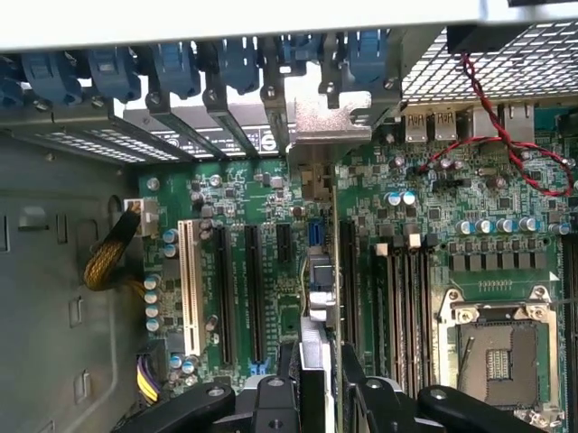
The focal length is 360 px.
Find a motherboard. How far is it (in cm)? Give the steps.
Location: (452, 271)
Opposite edges: (145, 251), (566, 291)
Size in pixels = sqrt((566 - 145)**2 + (291 - 251)**2) = 423 px
True size ~ 28.0 cm
Distance from the camera = focal length * true size / size in pixels = 360 * 28.0 / 423 = 23.8 cm
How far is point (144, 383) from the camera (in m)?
0.20
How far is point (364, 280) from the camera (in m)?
0.23
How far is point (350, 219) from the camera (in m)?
0.23
